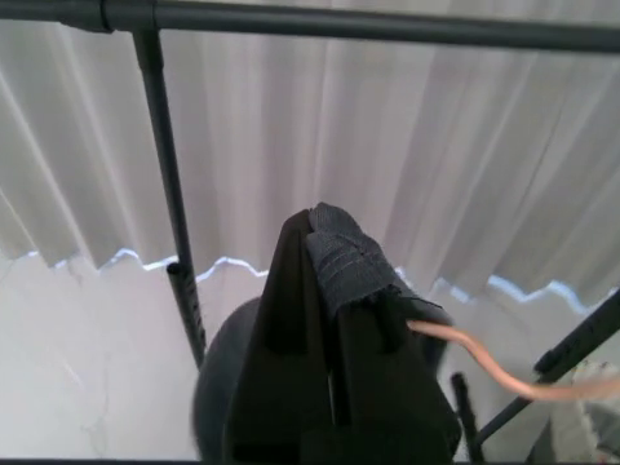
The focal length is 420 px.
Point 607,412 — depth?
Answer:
102 cm
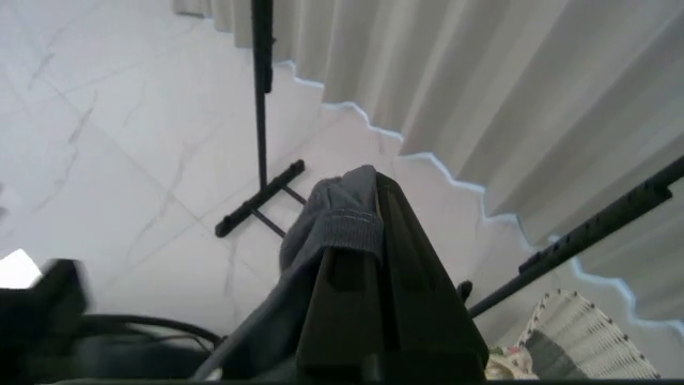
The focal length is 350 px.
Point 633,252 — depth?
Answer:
107 cm
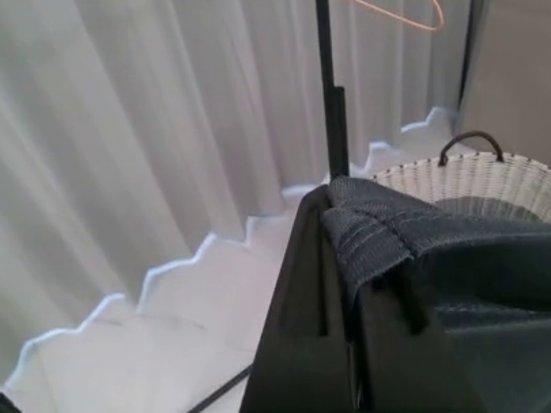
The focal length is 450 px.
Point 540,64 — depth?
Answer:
147 cm
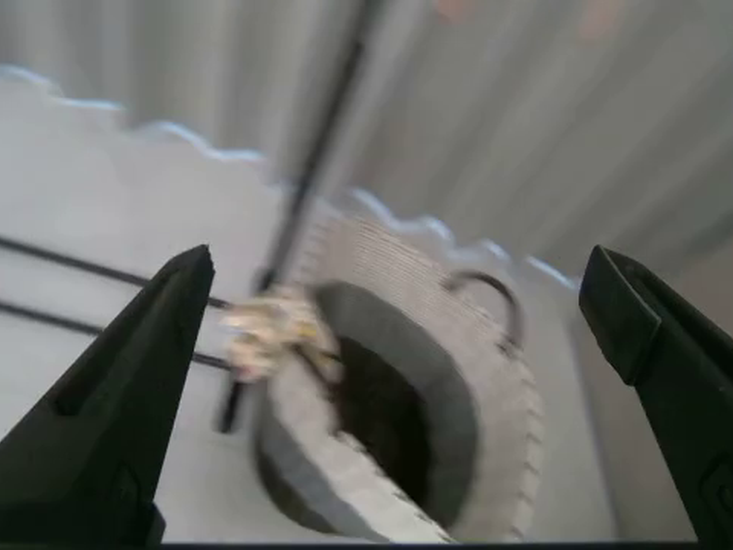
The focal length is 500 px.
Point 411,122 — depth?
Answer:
124 cm
